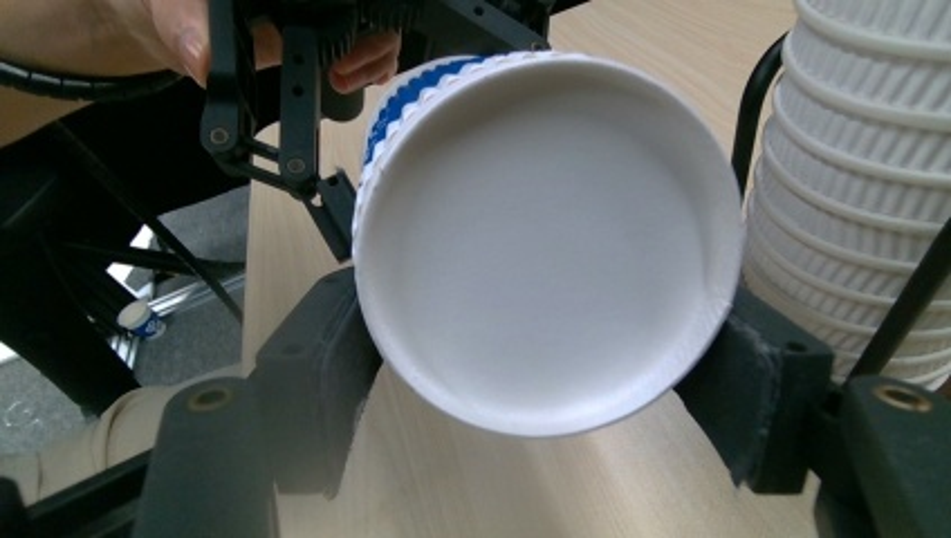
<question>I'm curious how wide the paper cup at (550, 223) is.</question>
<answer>Approx. 2.3 inches.</answer>
